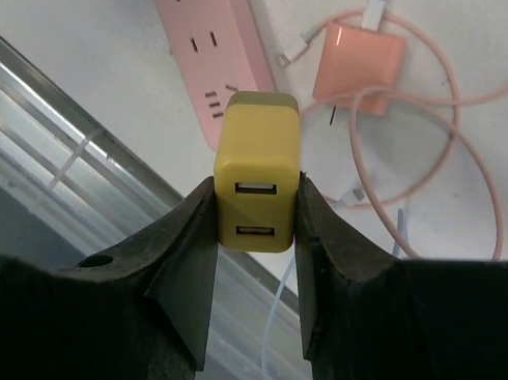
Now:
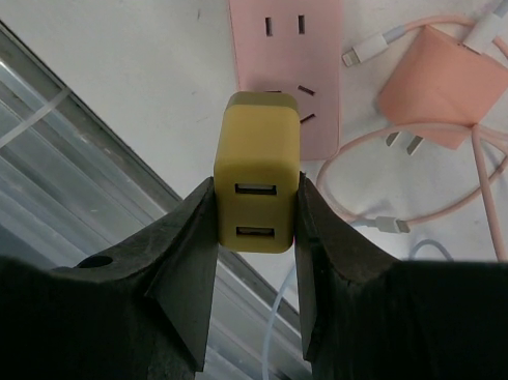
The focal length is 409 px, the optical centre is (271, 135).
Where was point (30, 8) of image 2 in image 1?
[67, 70]
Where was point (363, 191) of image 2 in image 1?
[334, 176]
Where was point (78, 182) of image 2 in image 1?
[114, 198]
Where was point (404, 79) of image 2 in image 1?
[320, 65]
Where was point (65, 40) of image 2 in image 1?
[91, 88]
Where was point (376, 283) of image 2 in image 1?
on the gripper
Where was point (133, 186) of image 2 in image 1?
[152, 196]
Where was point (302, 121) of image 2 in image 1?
hidden
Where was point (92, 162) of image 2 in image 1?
[121, 179]
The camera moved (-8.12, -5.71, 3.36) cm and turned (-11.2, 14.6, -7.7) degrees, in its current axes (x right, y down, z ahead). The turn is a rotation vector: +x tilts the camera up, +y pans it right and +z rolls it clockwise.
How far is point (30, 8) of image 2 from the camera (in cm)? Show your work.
Match in image 1: (67, 70)
Lens distortion: small
With the camera's turn undone = (67, 70) rotated by (11.2, -14.6, 7.7) degrees = (-86, -81)
Disparity in x = -86 - 30 = -116 px
Pixels from centre = -86 - 271 = -357 px
Depth = (focal length * move right - pixels from centre * move ahead) / disparity = (409 * (-8.12) - (-357) * 3.36) / (-116) = (-3321.08 - (-1199.52)) / (-116) = -2121.56 / (-116) = 18.3 cm
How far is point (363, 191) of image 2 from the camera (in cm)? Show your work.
Match in image 1: (334, 176)
Lens distortion: small
With the camera's turn undone = (334, 176) rotated by (11.2, -14.6, 7.7) degrees = (228, 97)
Disparity in x = 228 - 363 = -135 px
Pixels from centre = 228 - 271 = -43 px
Depth = (focal length * move right - pixels from centre * move ahead) / disparity = (409 * (-8.12) - (-43) * 3.36) / (-135) = (-3321.08 - (-144.48)) / (-135) = -3176.6 / (-135) = 23.5 cm
